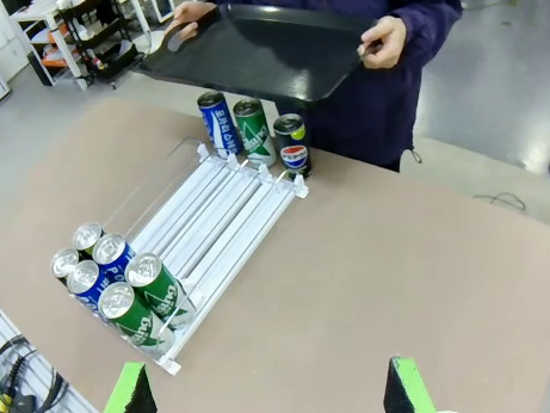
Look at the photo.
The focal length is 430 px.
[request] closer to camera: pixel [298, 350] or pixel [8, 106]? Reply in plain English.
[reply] Pixel [298, 350] is the nearer one.
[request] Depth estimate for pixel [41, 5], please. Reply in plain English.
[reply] 2770 mm from the camera.
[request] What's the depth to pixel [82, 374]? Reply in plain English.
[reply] Around 610 mm.
